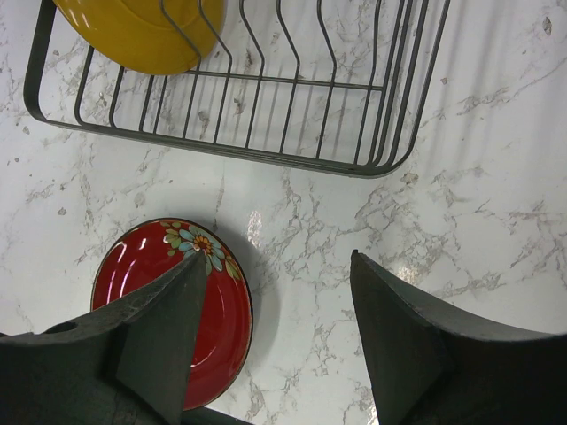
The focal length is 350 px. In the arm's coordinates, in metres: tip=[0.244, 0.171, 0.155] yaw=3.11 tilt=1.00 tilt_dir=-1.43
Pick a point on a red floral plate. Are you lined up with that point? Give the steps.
Red floral plate: pixel (158, 243)
Spot straight below the gripper: (323, 256)
Error right in the picture ~ -0.142 m
Error up in the picture ~ 0.012 m
Picture right, in the arm's axes = (cos(yaw), sin(yaw)) = (cos(3.11), sin(3.11)) = (-1.000, 0.032)
Picture up, in the arm's axes = (-sin(yaw), cos(yaw)) = (-0.032, -1.000)
Move = error right * picture right + error up * picture up = -0.142 * (-1.000, 0.032) + 0.012 * (-0.032, -1.000) = (0.142, -0.017) m
New position = tip + move = (0.244, 0.171) + (0.142, -0.017) = (0.386, 0.154) m
Distance to move = sqrt(0.142**2 + (-0.017)**2) = 0.143 m
Lined up (within 0.02 m)? 0.143 >= 0.02, so no
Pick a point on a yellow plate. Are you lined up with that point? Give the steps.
Yellow plate: pixel (130, 31)
Spot straight below the gripper: (323, 256)
Error right in the picture ~ -0.126 m
Error up in the picture ~ 0.165 m
Picture right, in the arm's axes = (cos(yaw), sin(yaw)) = (cos(3.11), sin(3.11)) = (-1.000, 0.032)
Picture up, in the arm's axes = (-sin(yaw), cos(yaw)) = (-0.032, -1.000)
Move = error right * picture right + error up * picture up = -0.126 * (-1.000, 0.032) + 0.165 * (-0.032, -1.000) = (0.121, -0.169) m
New position = tip + move = (0.244, 0.171) + (0.121, -0.169) = (0.365, 0.002) m
Distance to move = sqrt(0.121**2 + (-0.169)**2) = 0.208 m
Lined up (within 0.02 m)? 0.208 >= 0.02, so no
